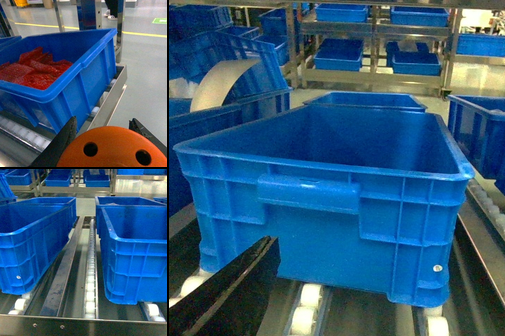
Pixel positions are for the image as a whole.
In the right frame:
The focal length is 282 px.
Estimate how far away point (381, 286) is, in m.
0.336
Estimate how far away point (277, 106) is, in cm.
95.3
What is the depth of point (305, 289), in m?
0.350
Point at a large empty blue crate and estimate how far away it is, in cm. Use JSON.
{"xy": [324, 231], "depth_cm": 31.6}
